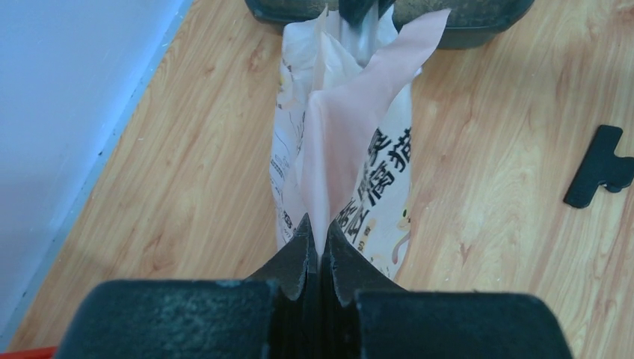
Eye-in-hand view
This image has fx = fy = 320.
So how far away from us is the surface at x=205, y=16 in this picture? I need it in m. 0.502
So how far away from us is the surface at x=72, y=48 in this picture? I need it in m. 0.413
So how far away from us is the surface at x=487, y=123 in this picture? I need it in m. 0.389
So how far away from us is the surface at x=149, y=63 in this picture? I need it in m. 0.505
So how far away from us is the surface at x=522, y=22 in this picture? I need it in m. 0.408
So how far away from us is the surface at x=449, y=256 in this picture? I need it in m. 0.364
